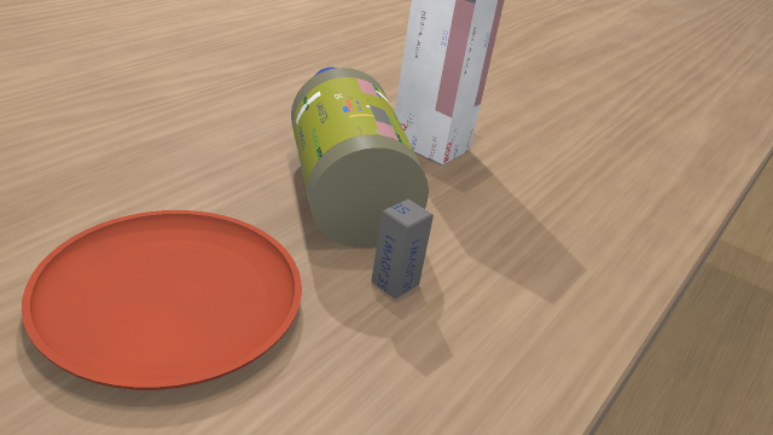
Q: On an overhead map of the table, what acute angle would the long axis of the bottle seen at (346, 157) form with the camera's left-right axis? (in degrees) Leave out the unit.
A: 78
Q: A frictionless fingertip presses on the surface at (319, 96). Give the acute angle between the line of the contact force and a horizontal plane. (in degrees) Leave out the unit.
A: 52
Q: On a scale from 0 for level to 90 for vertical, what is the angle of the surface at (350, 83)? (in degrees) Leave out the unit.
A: 1
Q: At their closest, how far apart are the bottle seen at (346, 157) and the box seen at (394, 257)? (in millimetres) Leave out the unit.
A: 21
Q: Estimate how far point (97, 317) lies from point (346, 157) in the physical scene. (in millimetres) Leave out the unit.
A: 150
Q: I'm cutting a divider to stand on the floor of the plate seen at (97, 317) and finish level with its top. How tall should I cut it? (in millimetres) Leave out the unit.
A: 9
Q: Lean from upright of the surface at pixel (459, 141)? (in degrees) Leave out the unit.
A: 0
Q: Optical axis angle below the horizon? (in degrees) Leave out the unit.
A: 34
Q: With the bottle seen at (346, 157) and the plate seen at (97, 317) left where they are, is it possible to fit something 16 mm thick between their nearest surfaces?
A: yes
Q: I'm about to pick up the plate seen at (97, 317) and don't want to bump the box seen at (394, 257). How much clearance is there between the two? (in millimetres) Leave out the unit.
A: 42
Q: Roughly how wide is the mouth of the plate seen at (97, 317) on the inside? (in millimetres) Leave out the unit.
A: 127
